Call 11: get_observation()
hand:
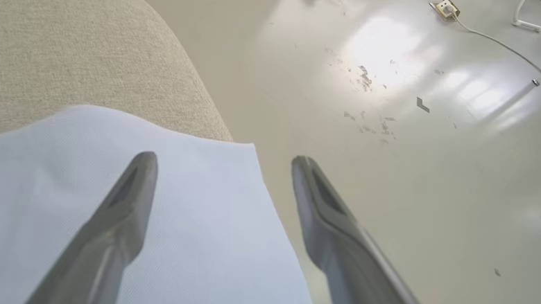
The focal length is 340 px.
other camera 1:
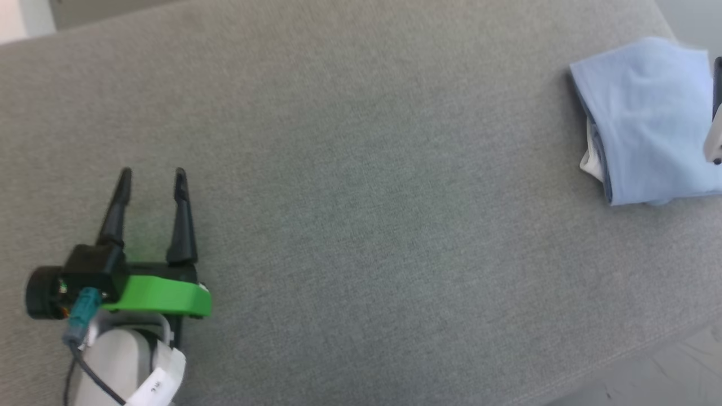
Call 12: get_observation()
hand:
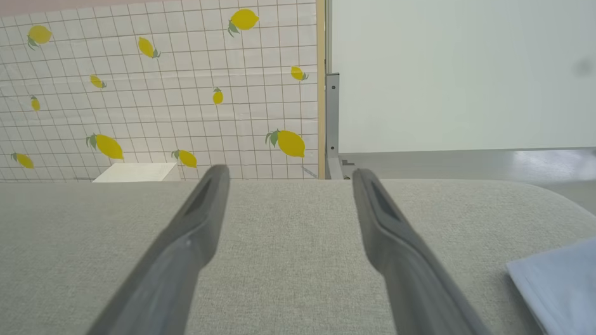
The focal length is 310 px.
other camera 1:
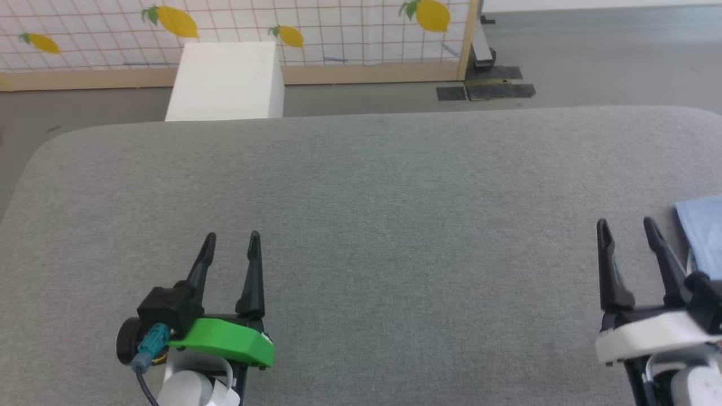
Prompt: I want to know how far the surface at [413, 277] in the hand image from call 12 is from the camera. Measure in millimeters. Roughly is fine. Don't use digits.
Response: seventy-four millimetres

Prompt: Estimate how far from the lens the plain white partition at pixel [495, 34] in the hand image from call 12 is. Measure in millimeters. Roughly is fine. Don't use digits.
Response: nine hundred thirty-seven millimetres

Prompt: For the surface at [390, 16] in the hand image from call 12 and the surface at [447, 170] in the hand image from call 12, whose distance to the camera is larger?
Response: the surface at [447, 170] in the hand image from call 12

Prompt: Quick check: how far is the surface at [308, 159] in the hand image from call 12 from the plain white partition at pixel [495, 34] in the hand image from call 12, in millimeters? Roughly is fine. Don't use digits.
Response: six hundred seventy-six millimetres

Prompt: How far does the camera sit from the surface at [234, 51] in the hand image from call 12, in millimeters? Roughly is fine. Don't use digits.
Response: eight hundred twenty-six millimetres

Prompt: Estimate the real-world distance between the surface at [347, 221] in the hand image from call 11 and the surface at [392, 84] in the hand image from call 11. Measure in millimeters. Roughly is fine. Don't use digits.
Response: one thousand one hundred thirty-six millimetres

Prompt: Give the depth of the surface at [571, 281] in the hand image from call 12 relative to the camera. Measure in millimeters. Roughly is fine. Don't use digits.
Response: two hundred forty-four millimetres

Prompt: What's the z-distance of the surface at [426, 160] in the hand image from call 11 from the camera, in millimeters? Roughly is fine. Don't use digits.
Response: one thousand twenty-three millimetres

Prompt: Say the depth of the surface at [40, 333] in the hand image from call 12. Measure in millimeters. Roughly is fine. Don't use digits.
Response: two hundred thirty-eight millimetres

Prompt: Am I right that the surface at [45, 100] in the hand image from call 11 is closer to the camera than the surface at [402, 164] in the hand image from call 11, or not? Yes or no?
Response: yes

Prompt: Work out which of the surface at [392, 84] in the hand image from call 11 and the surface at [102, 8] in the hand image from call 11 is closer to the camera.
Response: the surface at [102, 8] in the hand image from call 11

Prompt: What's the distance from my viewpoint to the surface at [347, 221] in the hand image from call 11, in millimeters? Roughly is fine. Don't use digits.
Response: eighty-five millimetres

